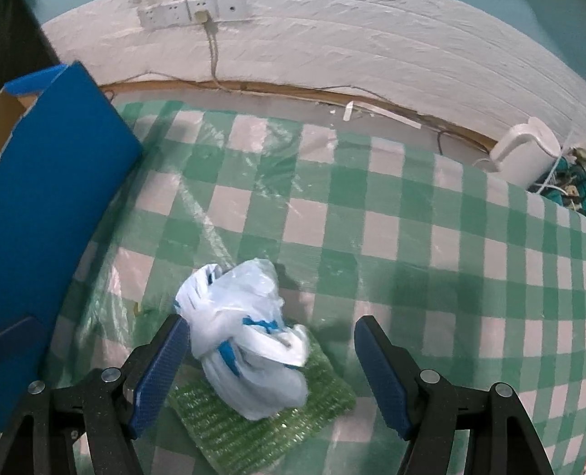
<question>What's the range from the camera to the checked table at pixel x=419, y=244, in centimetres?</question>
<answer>20.8</answer>
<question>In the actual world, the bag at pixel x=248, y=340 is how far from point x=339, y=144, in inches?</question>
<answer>6.7</answer>
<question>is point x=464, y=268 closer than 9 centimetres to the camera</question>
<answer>No.</answer>
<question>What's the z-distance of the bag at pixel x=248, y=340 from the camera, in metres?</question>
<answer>0.133</answer>
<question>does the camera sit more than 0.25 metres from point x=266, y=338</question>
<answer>No.</answer>
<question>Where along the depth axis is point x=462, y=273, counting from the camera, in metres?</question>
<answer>0.202</answer>
